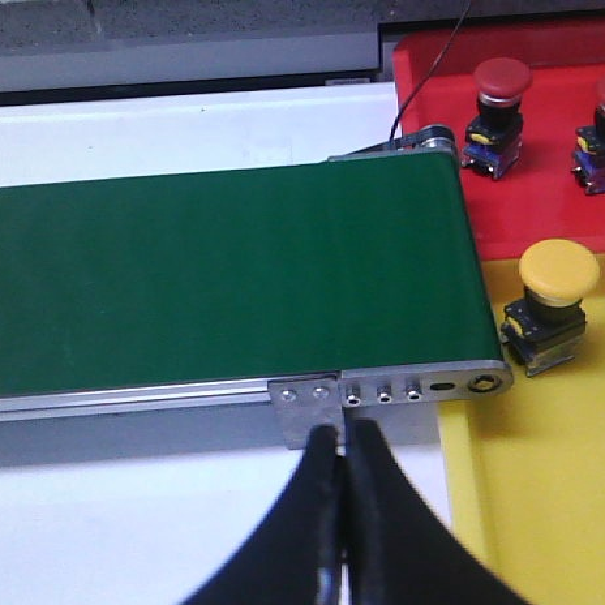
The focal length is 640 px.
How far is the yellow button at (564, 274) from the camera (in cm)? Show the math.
Actual size ~ 3.6 cm
Opposite edges: (534, 244), (584, 295)
Size in the image = sqrt((584 - 534)**2 + (295 - 244)**2) = 71 px
Depth = focal length * actual size / size in the image = 640 * 3.6 / 71 = 32.5 cm
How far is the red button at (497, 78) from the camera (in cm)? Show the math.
Actual size ~ 3.5 cm
Opposite edges: (475, 78), (531, 78)
Size in the image = 531 - 475 = 56 px
Depth = focal length * actual size / size in the image = 640 * 3.5 / 56 = 40.0 cm
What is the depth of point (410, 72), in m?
0.509
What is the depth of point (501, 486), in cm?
32.8
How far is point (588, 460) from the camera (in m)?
0.332
